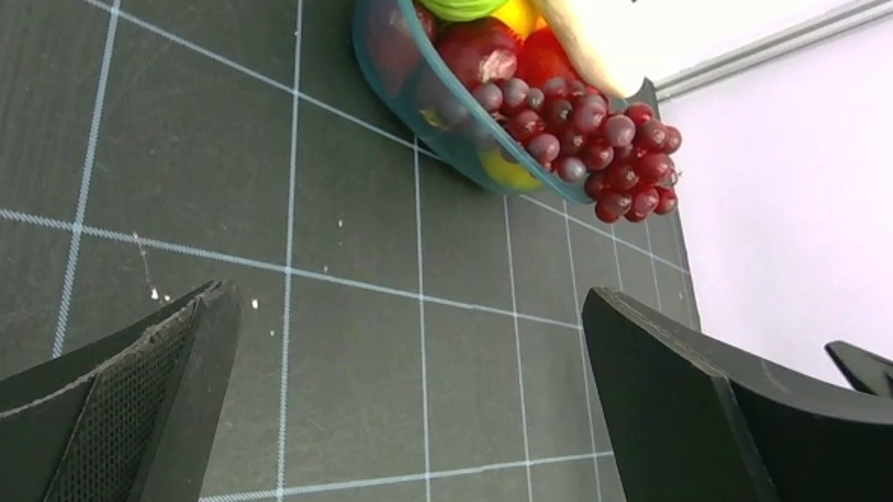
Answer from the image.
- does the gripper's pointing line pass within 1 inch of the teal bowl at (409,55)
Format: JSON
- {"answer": false}
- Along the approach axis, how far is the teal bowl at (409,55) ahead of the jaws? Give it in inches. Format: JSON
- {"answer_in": 8.1}
